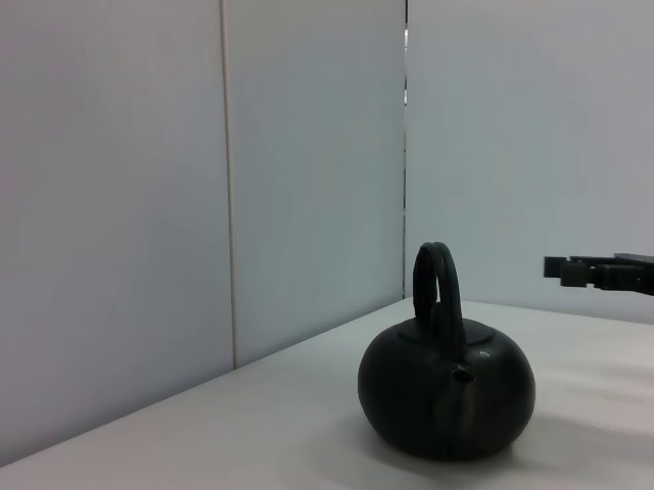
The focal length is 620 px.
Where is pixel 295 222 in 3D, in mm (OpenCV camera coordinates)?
(-29, -31, 752)

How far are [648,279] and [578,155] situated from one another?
410 mm

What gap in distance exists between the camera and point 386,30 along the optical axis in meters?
0.895

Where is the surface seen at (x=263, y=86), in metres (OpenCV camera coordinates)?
(-0.062, -0.177, 0.682)

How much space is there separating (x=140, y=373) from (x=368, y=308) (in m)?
0.413

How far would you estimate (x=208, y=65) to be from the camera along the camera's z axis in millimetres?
615

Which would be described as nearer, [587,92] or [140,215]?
[140,215]

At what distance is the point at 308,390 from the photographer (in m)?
0.610

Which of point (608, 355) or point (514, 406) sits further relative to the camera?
point (608, 355)

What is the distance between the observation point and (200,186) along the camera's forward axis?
618 mm

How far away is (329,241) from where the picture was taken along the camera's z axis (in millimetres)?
816

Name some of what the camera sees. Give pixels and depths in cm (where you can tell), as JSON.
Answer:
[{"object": "handle", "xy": [435, 276]}, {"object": "teapot", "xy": [446, 386], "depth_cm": 43.8}]

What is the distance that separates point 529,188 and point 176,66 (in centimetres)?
53.4

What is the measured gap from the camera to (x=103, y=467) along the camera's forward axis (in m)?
0.468

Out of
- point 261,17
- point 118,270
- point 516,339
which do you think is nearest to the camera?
point 118,270

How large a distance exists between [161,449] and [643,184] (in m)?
0.673

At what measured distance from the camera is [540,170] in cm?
87.5

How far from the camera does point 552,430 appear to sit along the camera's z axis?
51.1cm
